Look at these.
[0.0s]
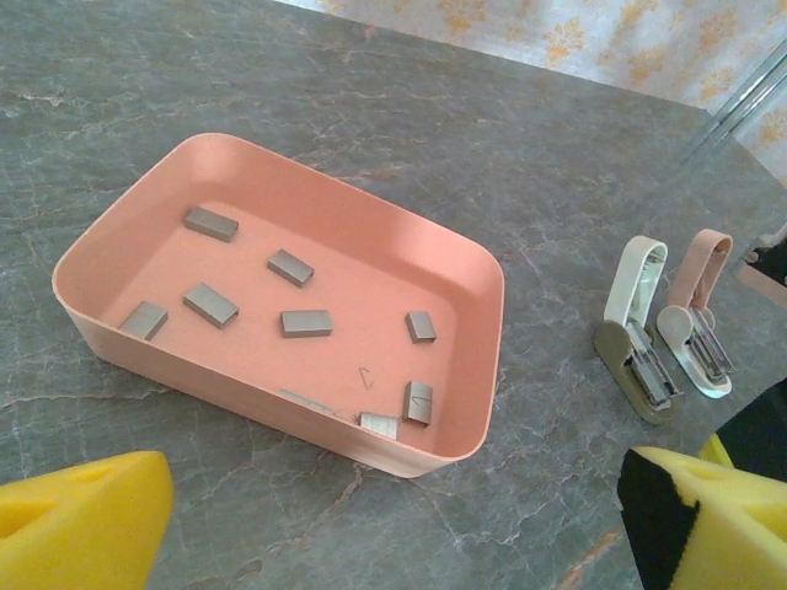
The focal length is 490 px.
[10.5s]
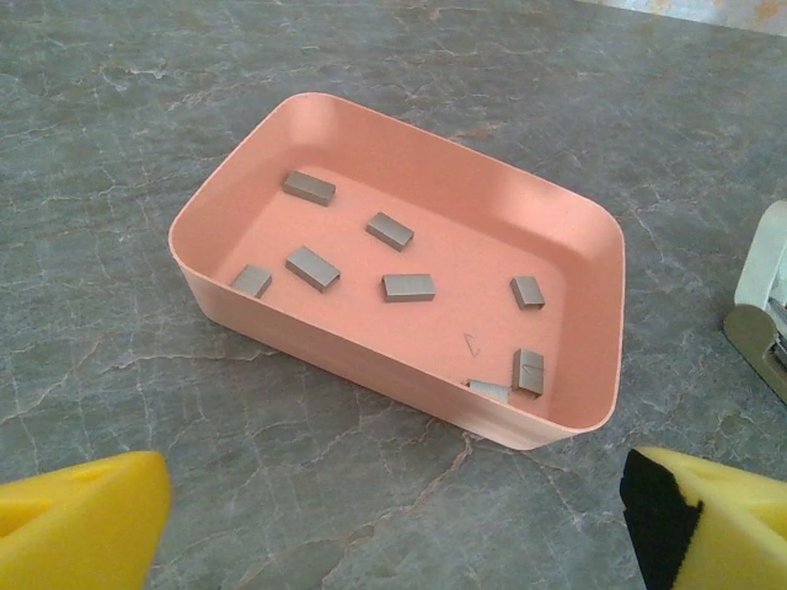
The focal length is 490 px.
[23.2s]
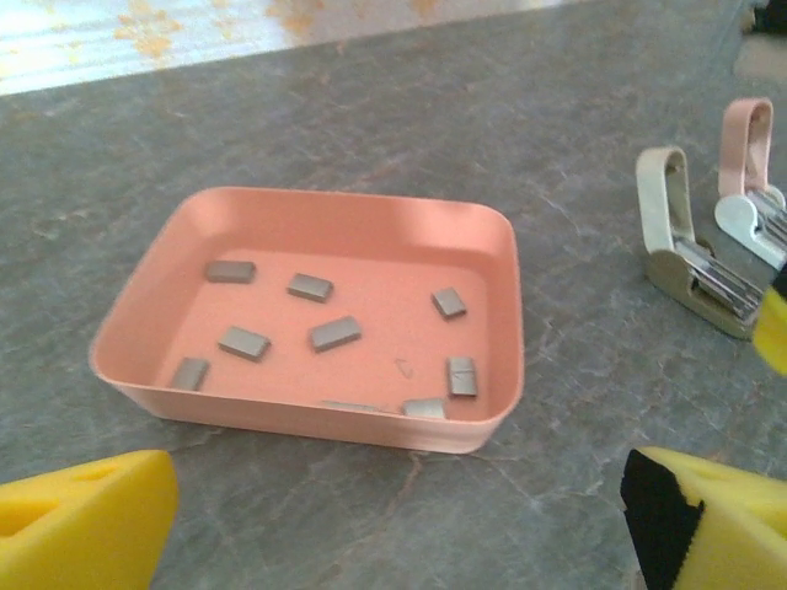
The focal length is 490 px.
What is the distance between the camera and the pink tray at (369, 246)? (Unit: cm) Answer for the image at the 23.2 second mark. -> 28.8 cm
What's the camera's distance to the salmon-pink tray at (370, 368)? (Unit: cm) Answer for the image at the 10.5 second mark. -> 18.4 cm
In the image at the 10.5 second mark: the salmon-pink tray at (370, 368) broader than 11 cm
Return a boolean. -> True
